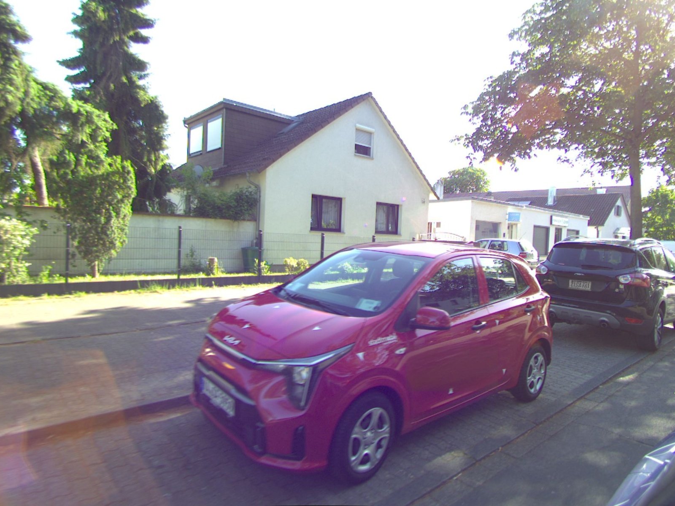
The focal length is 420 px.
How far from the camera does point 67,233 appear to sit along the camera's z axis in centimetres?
721

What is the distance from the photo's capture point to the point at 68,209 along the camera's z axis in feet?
27.6

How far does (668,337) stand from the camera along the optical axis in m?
7.40

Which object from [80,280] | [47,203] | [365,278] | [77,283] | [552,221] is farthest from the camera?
[552,221]

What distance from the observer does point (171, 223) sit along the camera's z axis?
456 inches

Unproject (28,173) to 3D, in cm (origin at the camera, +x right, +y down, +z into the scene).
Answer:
(-746, -183, 980)

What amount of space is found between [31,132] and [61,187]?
1.23 meters

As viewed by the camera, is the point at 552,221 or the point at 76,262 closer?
the point at 76,262

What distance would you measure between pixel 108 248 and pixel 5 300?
8.33 ft

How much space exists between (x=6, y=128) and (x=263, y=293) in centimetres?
797

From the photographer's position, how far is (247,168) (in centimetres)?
1293

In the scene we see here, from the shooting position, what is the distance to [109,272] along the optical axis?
33.7 feet

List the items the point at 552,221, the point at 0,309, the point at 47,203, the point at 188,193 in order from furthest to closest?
the point at 552,221
the point at 188,193
the point at 47,203
the point at 0,309

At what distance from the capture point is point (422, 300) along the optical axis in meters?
5.07

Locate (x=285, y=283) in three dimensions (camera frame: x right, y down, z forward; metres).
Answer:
(-0.48, 0.26, 3.83)

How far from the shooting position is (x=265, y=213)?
43.3ft

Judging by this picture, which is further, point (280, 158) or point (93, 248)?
point (280, 158)

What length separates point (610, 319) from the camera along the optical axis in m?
6.52

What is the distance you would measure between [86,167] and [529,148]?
37.4 ft

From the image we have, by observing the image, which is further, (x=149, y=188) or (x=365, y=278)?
(x=149, y=188)

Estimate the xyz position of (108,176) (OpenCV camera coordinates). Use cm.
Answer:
(-493, -160, 883)

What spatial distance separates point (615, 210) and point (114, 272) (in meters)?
40.6

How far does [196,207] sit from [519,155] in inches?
399
